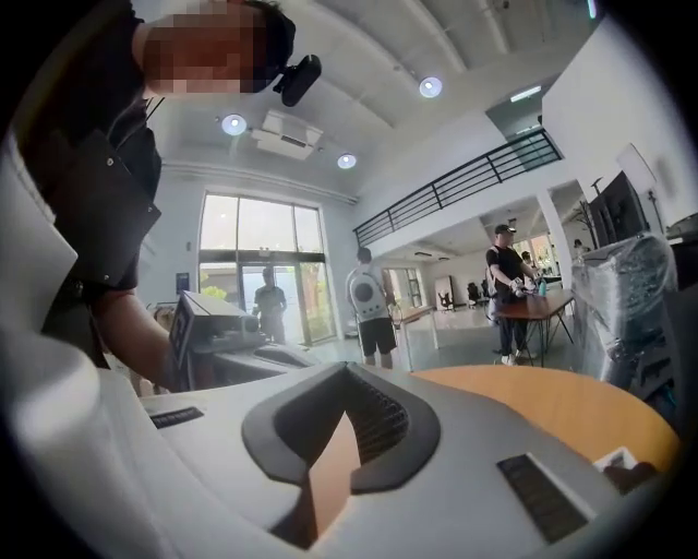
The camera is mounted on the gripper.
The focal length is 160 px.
Is it pixel (399, 181) or pixel (197, 264) that's farther from the camera?
Answer: pixel (399, 181)
Is it pixel (277, 219) or pixel (207, 229) that's farther from the camera?
Answer: pixel (277, 219)
For this image, determine the depth of pixel (328, 135).
Answer: 484 cm
Checking: how far is pixel (249, 229) from my camera right now?
Answer: 479 cm
Pixel (264, 253) is how far from the camera?
Answer: 497 cm
